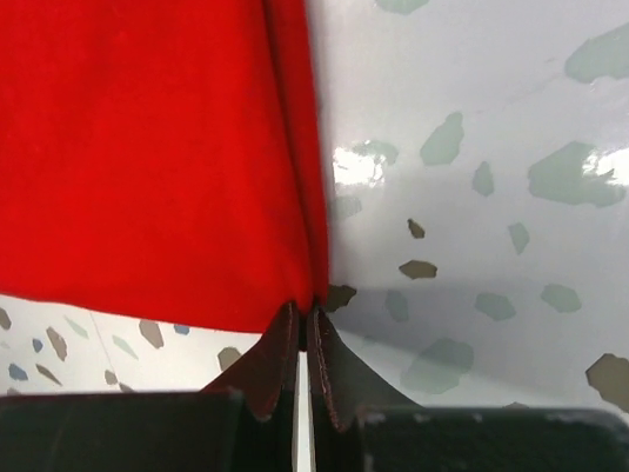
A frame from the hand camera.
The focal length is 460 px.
Question: I'd like the distance from the camera to point (8, 119). Use metres.
Answer: 0.161 meters

Question: In terms of depth, which comes first from the camera: point (516, 361) or point (231, 320)?
Answer: Point (516, 361)

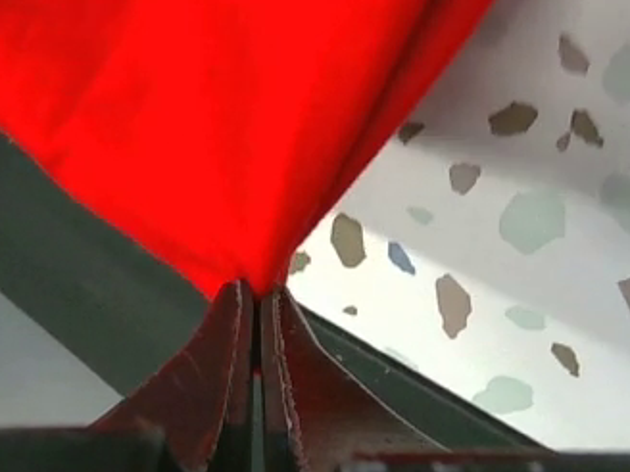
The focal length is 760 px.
Question: I'd like the distance from the camera to point (488, 91). Use metres.
Answer: 0.197 meters

Question: In terms of depth, which comes first from the camera: point (337, 403) or point (348, 71)?
Answer: Point (337, 403)

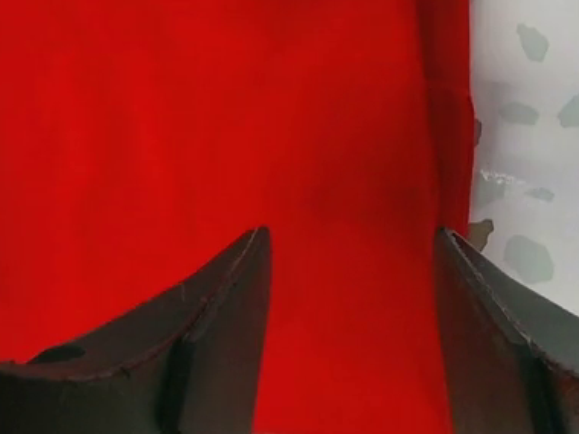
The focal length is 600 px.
Question: I'd like the distance from the camera to point (352, 347). Use metres.
Answer: 0.198 meters

Question: In terms of depth, which comes first from the camera: point (421, 218) or point (273, 396)?
Answer: Point (421, 218)

